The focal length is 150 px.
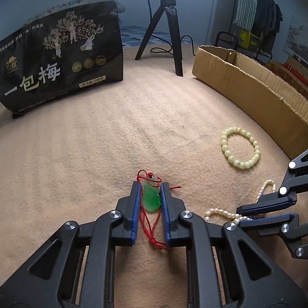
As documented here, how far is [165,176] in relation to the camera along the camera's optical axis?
0.129 m

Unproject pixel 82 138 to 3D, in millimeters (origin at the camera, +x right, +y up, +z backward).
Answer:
(-80, 17, -149)

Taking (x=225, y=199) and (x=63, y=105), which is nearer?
(x=225, y=199)

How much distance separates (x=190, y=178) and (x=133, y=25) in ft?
5.350

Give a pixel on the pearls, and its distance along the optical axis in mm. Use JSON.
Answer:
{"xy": [220, 212], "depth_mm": 110}

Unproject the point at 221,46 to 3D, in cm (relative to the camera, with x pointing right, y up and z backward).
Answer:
(108.7, 166.3, -164.8)

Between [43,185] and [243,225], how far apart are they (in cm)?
18.9

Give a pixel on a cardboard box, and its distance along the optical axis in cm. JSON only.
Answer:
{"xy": [255, 90], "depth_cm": 15.4}

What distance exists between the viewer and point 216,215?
0.359 feet

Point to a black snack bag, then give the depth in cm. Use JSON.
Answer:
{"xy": [59, 57], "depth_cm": 15.1}

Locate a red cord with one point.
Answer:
(149, 227)

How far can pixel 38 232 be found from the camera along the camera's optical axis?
8.5cm

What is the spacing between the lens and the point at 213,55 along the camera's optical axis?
0.181 meters

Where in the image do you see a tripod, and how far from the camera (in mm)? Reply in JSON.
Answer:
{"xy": [174, 39], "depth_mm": 224}

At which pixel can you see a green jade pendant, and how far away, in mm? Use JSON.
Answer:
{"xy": [151, 198], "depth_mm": 116}

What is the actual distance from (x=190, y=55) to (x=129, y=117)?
34.0cm

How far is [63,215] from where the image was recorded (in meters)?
0.100

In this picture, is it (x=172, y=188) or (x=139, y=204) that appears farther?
(x=172, y=188)

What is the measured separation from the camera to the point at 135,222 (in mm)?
76

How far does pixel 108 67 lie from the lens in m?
0.197

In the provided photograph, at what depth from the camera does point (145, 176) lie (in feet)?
0.419

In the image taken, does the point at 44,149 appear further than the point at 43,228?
Yes

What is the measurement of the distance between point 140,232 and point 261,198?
0.380ft
